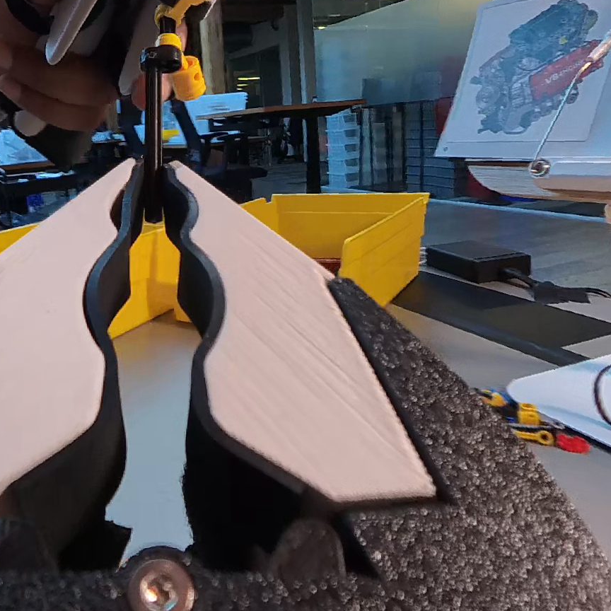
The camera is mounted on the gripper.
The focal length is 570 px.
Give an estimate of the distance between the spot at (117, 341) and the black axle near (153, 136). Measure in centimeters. 47.5 centimeters
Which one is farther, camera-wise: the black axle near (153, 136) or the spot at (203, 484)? The black axle near (153, 136)
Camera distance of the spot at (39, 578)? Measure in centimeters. 5.2 centimeters
